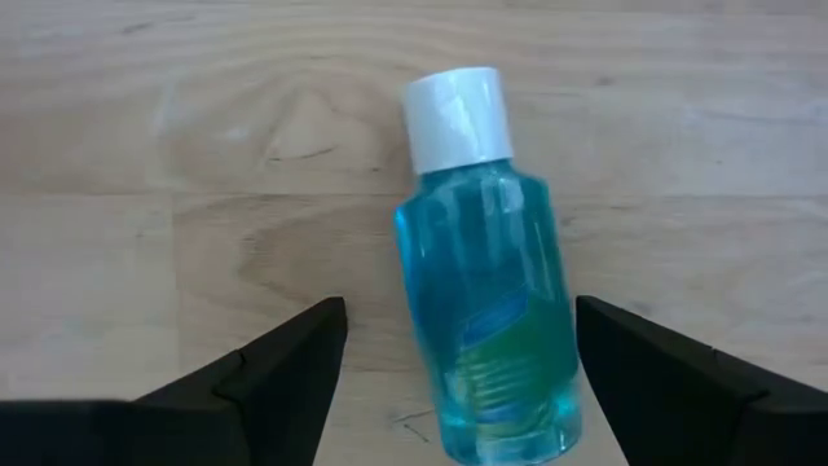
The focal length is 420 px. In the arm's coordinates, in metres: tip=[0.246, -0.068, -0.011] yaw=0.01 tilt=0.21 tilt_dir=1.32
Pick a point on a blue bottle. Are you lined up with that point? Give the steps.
Blue bottle: pixel (489, 311)
Where the gripper would land: (456, 310)
Error right in the image: about 0.004 m
Error up in the image: about 0.005 m
Image right, in the arm's axes = (cos(yaw), sin(yaw)) = (cos(0.01), sin(0.01)) = (1.000, 0.010)
Image up, in the arm's axes = (-sin(yaw), cos(yaw)) = (-0.010, 1.000)
Move = error right * image right + error up * image up = 0.004 * (1.000, 0.010) + 0.005 * (-0.010, 1.000) = (0.004, 0.005) m
Goal = tip + move = (0.246, -0.068) + (0.004, 0.005) = (0.250, -0.063) m
Distance to move = sqrt(0.004^2 + 0.005^2) = 0.006 m
Lined up (within 0.02 m)? 0.006 < 0.02, so yes
